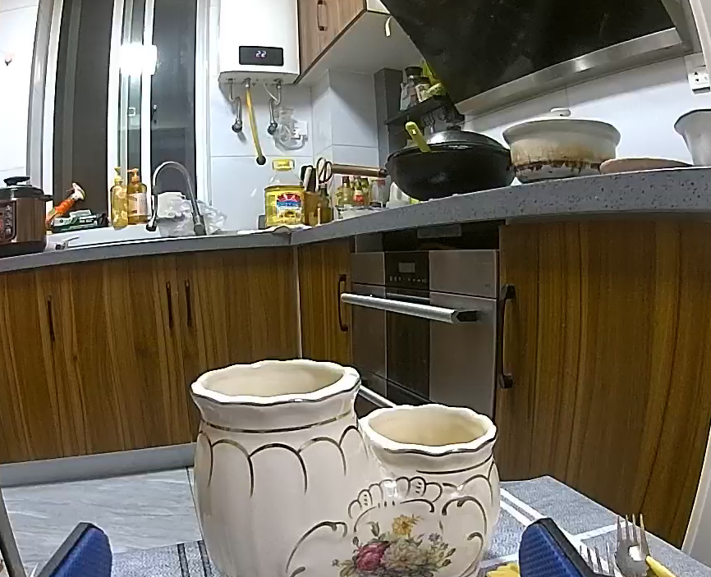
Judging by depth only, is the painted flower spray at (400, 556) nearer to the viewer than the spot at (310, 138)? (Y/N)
Y
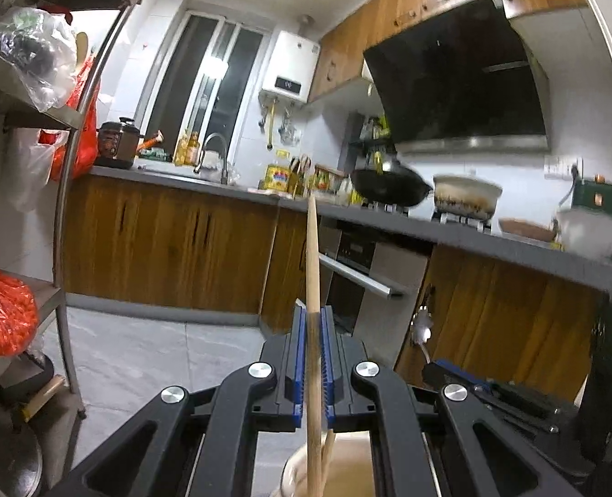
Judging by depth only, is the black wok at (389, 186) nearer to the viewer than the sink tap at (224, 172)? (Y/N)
Y
